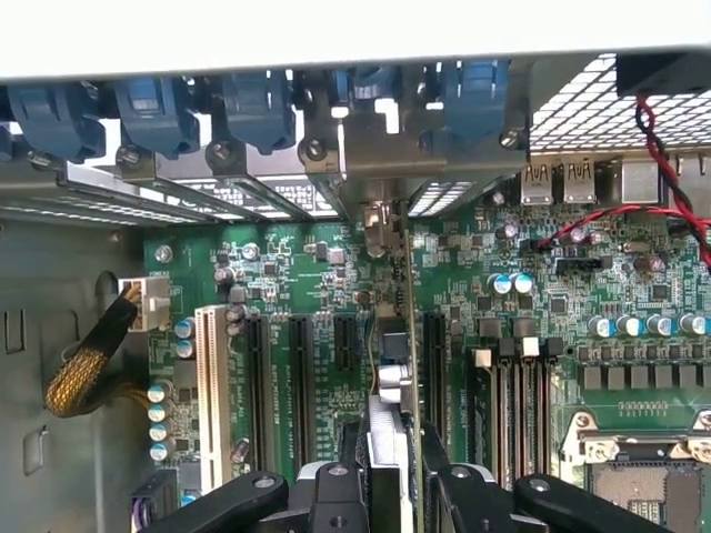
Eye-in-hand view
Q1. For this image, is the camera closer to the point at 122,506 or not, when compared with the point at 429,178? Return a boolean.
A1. false

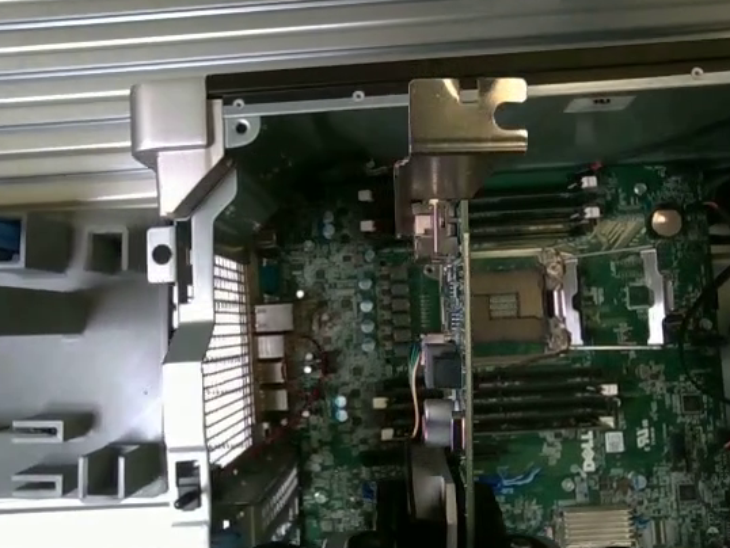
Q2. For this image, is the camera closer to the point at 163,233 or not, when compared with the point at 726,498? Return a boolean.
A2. true

